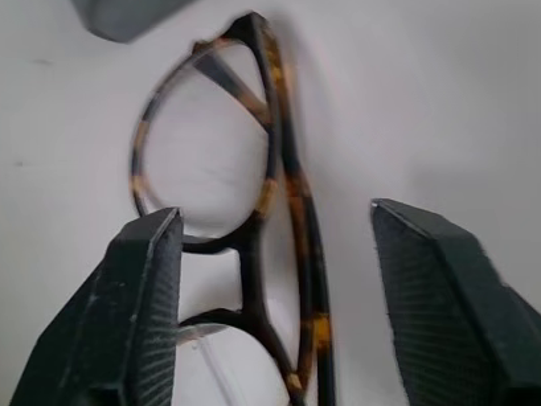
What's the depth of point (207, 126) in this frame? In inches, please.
Roughly 5.7 in.
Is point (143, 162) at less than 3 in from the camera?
No.
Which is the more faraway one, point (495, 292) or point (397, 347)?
Point (397, 347).
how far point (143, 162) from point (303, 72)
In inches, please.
Roughly 2.0 in.
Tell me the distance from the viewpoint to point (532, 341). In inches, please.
Roughly 2.6 in.
